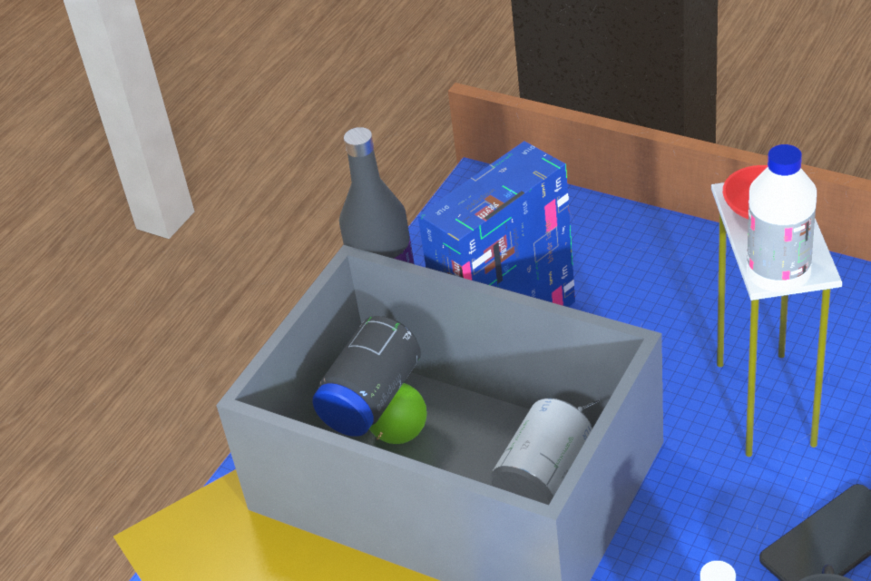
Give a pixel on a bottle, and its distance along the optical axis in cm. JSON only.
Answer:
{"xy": [781, 222], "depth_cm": 145.2}

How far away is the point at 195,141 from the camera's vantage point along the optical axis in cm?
362.8

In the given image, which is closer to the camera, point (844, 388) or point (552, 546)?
point (552, 546)

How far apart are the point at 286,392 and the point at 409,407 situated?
0.14m

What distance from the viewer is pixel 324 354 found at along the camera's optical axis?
1.76 m

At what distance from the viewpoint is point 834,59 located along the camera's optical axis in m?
3.59

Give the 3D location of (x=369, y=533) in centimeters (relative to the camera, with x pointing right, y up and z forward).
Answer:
(-6.8, -25.1, 163.0)

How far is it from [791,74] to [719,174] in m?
1.74

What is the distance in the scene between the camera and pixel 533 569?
152.7 cm

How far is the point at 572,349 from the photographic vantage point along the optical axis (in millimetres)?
1673

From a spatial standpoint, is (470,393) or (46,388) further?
(46,388)

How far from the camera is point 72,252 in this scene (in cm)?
338.7

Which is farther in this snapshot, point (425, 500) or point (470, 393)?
point (470, 393)

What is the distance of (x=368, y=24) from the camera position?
12.789 ft

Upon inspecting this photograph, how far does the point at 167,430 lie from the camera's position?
117.24 inches

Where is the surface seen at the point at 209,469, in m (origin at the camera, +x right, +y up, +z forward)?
(-0.416, -0.329, 2.895)

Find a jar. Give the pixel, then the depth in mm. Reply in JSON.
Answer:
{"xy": [366, 376], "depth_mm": 1656}

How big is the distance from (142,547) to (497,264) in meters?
0.49

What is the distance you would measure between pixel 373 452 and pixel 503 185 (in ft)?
1.20
